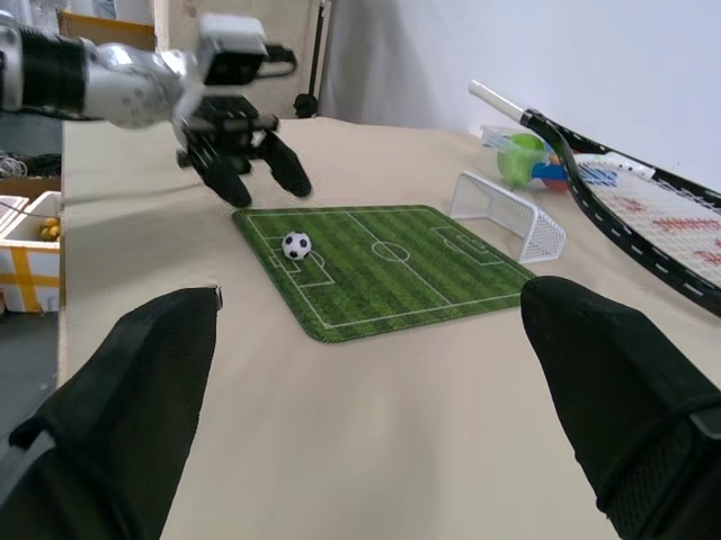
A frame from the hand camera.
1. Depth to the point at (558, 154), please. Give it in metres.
Somewhere near 0.615 metres.
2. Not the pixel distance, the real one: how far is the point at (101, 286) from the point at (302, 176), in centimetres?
Estimated: 19.1 centimetres.
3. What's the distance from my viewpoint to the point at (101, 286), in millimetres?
281 millimetres.
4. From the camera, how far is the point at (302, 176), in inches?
It's about 15.8 inches away.
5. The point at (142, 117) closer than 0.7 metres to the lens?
Yes.
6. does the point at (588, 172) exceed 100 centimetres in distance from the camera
No.
